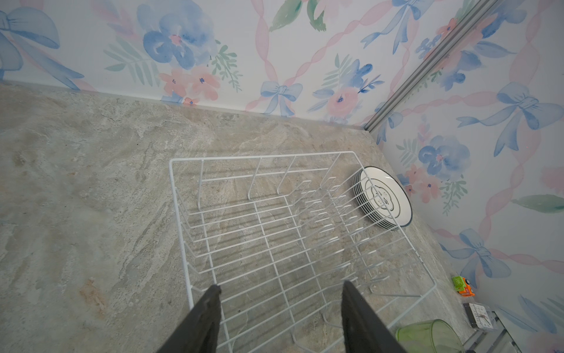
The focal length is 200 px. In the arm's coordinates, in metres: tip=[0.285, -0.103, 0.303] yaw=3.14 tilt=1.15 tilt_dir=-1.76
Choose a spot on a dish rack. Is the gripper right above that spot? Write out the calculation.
Dish rack: at (279, 234)
Where the gripper would land: (204, 328)
Offset right in the image ≈ 0.129 m
Offset up in the image ≈ 0.162 m
Image right, in the arm's axes = (cos(yaw), sin(yaw)) = (cos(3.14), sin(3.14)) = (-1.000, 0.002)
Image up, in the arm's axes = (-sin(yaw), cos(yaw)) = (-0.002, -1.000)
Move = offset right × image right + offset up × image up = 0.129 × (-1.000, 0.002) + 0.162 × (-0.002, -1.000) = (-0.129, -0.162) m
Target = tip + move = (0.285, -0.103) + (-0.129, -0.162) = (0.156, -0.265) m
Distance to move = √((-0.129)² + (-0.162)²) = 0.207 m
Lined up (within 0.02 m)? 0.207 ≥ 0.02, so no
